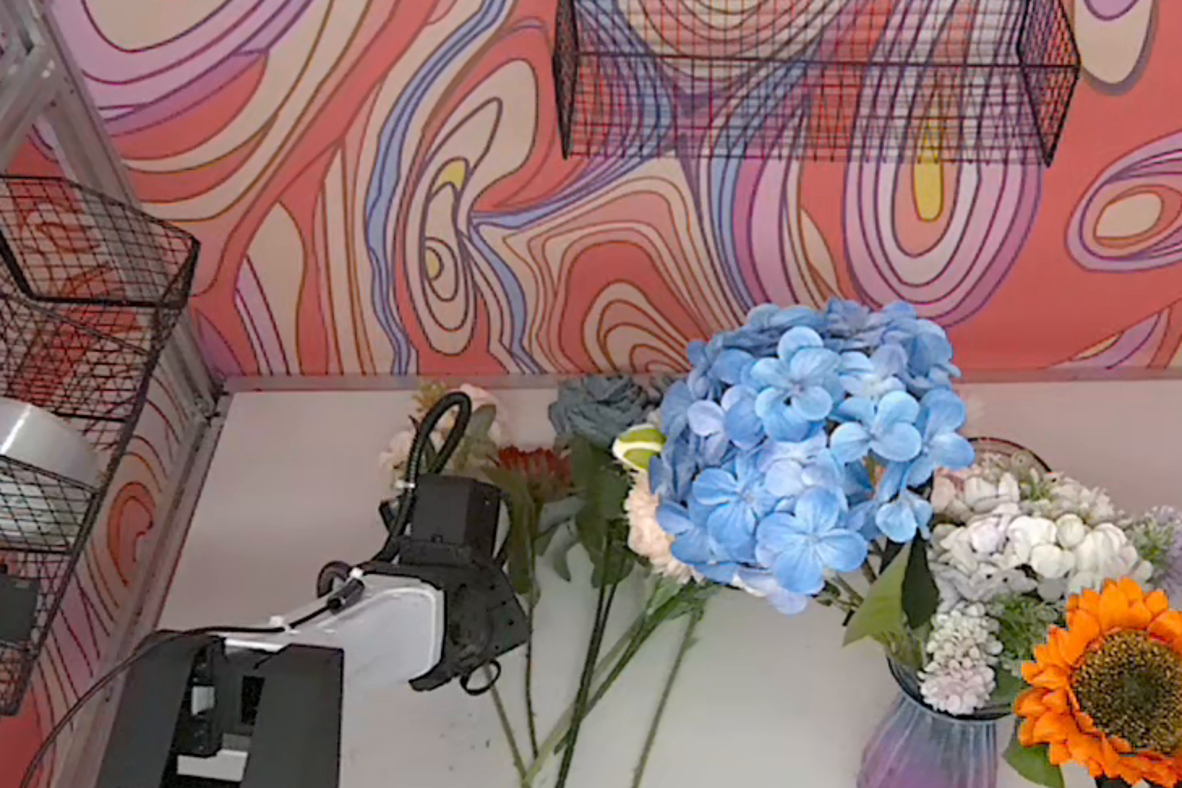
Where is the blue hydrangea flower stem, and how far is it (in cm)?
(790, 432), 55.7 cm
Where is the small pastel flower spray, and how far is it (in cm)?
(646, 446), 64.2 cm
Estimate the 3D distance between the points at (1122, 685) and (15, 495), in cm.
65.1
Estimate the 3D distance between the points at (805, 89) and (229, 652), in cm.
72.0
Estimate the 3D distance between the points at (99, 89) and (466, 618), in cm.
61.1
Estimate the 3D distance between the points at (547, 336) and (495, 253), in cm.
10.9
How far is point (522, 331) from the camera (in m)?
1.243
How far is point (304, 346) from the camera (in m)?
1.242
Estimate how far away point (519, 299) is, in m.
1.206
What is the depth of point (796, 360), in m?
0.576
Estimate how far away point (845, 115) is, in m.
1.069
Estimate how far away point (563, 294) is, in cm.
119.9
